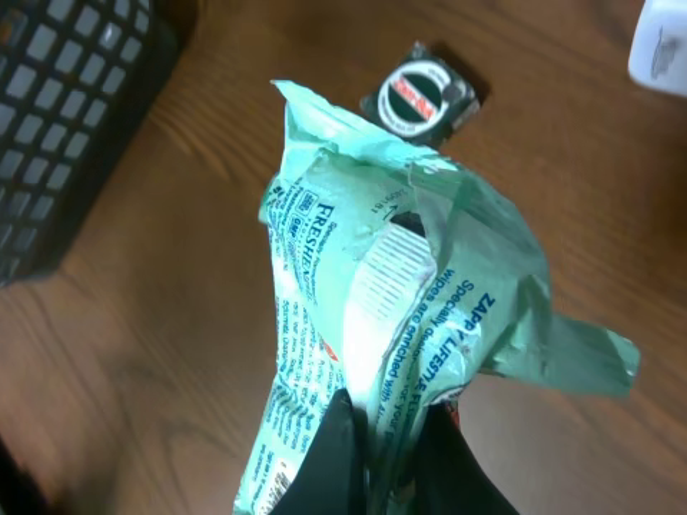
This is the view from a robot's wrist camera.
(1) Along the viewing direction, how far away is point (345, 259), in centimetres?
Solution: 8.7 cm
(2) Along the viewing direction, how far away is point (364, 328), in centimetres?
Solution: 8.0 cm
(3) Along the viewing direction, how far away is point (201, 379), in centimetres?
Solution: 41.0 cm
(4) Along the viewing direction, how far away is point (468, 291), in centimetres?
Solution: 7.6 cm
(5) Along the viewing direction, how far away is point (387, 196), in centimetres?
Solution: 9.0 cm
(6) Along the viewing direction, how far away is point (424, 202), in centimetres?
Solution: 8.6 cm
